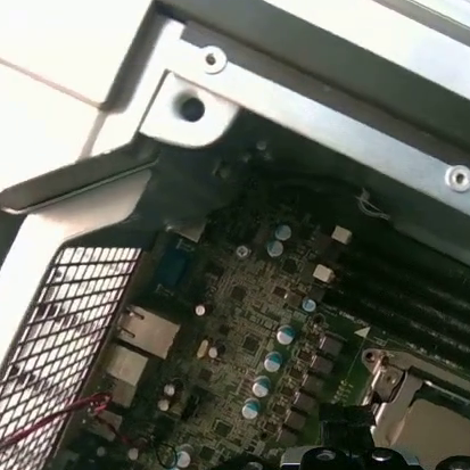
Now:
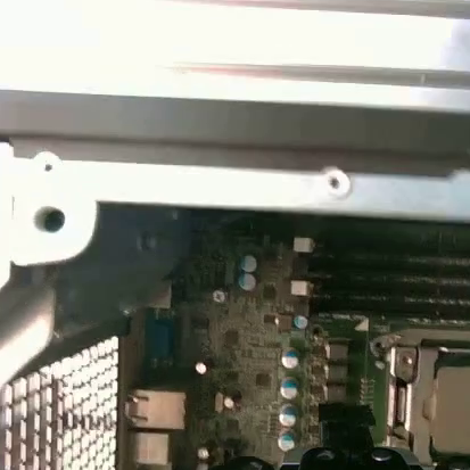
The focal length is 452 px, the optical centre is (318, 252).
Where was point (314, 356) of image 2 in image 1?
[307, 342]
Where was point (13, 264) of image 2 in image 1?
[138, 130]
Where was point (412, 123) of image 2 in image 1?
out of view
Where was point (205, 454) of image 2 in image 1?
[171, 392]
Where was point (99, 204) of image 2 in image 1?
[241, 111]
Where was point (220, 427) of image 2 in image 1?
[192, 372]
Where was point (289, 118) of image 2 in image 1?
[445, 106]
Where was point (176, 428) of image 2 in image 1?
[158, 356]
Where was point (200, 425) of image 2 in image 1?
[175, 363]
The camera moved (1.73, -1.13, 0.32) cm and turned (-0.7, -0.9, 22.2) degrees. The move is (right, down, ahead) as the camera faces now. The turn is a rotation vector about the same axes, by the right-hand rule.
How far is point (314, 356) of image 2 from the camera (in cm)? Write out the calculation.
In image 1: (307, 342)
Lens distortion: small
Corrected for the turn = (307, 342) rotated by (0.7, 0.9, -22.2) degrees = (348, 333)
Parallax in x = 348 − 314 = 34 px
Pixels from centre = 348 − 318 = 30 px
Depth = (focal length × move right − pixels from centre × move ahead) / parallax = (452 × 1.73 − 30 × 0.32) / 34 = (781.96 − 9.6) / 34 = 772.36 / 34 = 22.7 cm
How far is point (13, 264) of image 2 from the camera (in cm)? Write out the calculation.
In image 1: (138, 130)
Lens distortion: too large to triangulate
Depth ≈ 8.1 cm
